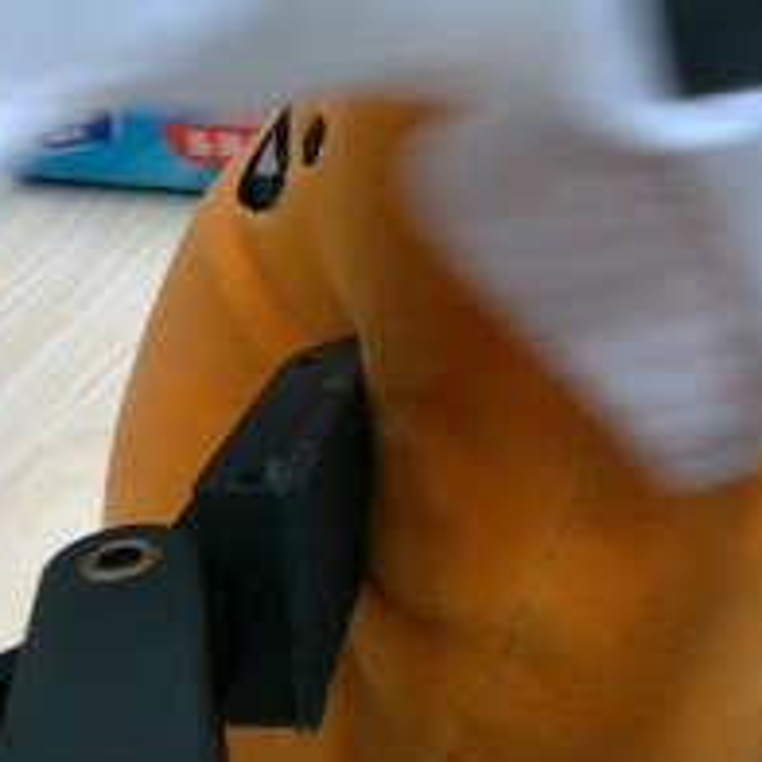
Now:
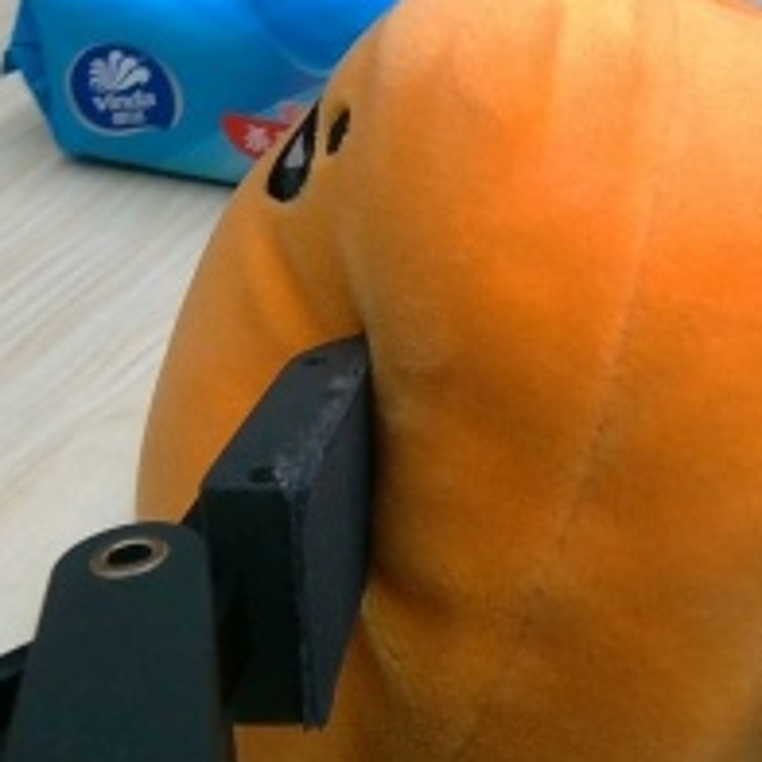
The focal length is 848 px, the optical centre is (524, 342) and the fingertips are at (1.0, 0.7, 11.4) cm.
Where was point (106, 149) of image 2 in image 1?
[54, 169]
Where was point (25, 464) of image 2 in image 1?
out of view
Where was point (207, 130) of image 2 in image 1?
[149, 139]
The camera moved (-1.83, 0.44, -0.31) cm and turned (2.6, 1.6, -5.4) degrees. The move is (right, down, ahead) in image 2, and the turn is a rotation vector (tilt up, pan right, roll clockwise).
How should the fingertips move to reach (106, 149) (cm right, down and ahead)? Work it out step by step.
Same point in image 1: (54, 169)
Lens distortion: small
Without the rotation = (54, 169) rotated by (-2.6, -1.6, 5.4) degrees = (44, 162)
Shift in x = 44 - 106 = -62 px
Pixels from centre = 44 - 524 = -480 px
Depth = (focal length * move right - pixels from centre * move ahead) / shift = (848 * (-1.83) - (-480) * (-0.31)) / (-62) = (-1551.84 - 148.8) / (-62) = -1700.64 / (-62) = 27.4 cm
Right of the camera = (x - centre x) * depth / focal length = (106 - 524) * 27.4 / 848 = -13.5 cm
Down from the camera = (y - centre y) * depth / focal length = (149 - 342) * 27.4 / 848 = -6.2 cm
Offset = (right, down, depth) - fingertips = (-13.5, -6.2, 27.4) - (1.0, 0.7, 11.4) = (-14.5, -6.9, 16.0) cm
Would closing now pinch that exact spot? no
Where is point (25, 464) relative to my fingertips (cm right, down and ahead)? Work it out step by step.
Same point in image 1: out of view, so can't triangulate
Depth ≈ 19.2 cm
Right of the camera = (x - centre x) * depth / focal length = (25 - 524) * 19.2 / 848 = -11.3 cm
Down from the camera = (y - centre y) * depth / focal length = (464 - 342) * 19.2 / 848 = 2.8 cm
Offset = (right, down, depth) - fingertips = (-11.3, 2.8, 19.2) - (1.0, 0.7, 11.4) = (-12.3, 2.1, 7.8) cm
Would closing now pinch that exact spot? no
